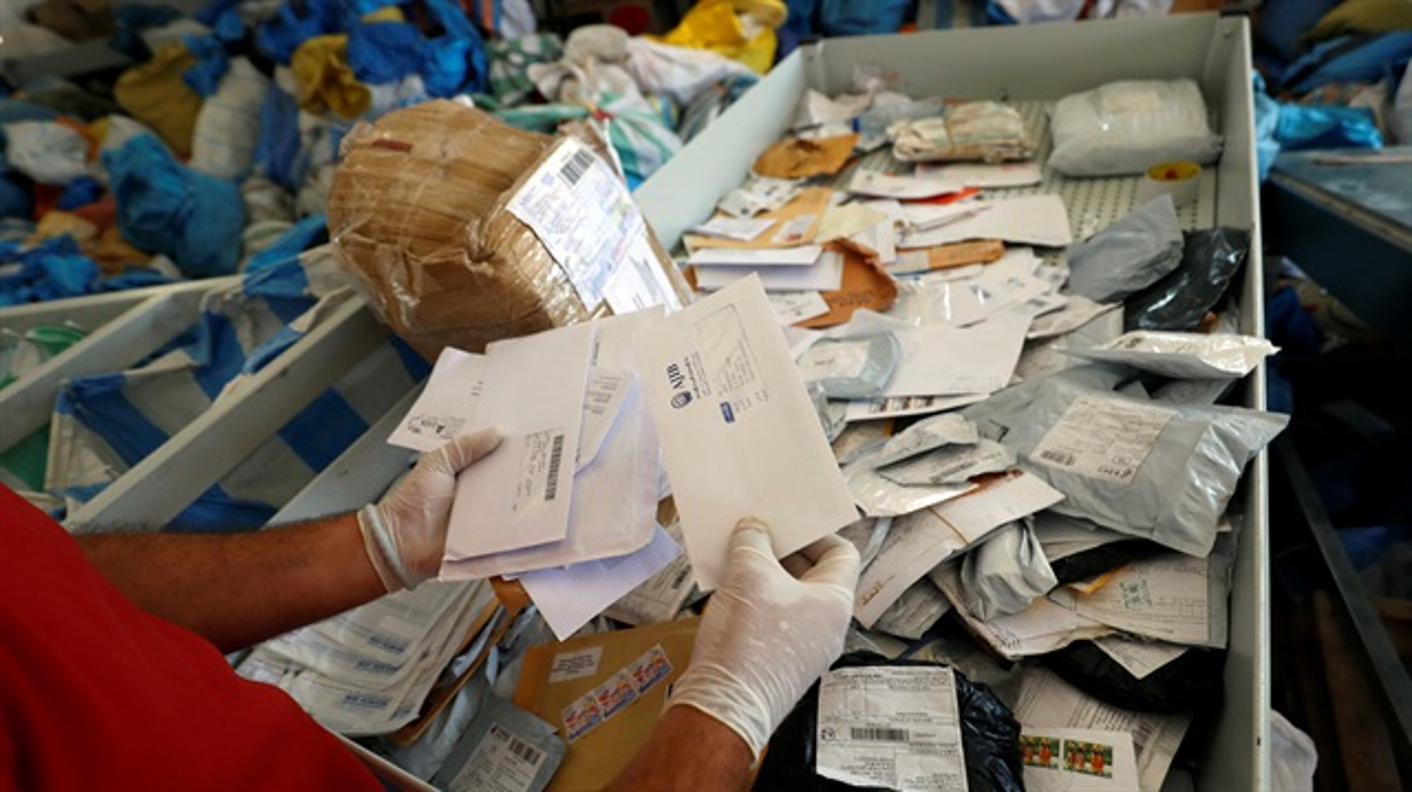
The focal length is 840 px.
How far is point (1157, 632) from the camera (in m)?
0.763
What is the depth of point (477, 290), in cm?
91.6
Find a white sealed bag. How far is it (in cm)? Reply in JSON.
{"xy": [1130, 129], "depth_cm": 143.4}
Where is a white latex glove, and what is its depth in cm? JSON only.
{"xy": [768, 632], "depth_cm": 68.7}
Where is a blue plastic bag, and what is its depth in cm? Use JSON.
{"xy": [175, 208], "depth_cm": 190.5}
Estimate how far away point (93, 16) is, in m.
2.568
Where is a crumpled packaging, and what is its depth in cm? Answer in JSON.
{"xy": [455, 228], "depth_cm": 93.2}
